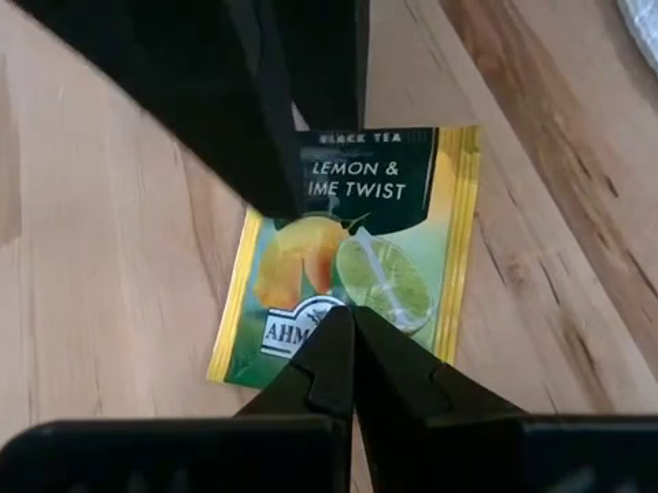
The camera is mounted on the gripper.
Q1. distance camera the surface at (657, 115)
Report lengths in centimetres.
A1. 9.5

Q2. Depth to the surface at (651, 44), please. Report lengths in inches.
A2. 3.8

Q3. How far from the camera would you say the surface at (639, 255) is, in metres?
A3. 0.091

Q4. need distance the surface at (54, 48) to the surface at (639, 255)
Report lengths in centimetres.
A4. 20.5

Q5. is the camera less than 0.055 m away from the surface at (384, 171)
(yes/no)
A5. No

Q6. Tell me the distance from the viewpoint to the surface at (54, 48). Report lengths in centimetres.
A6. 17.0

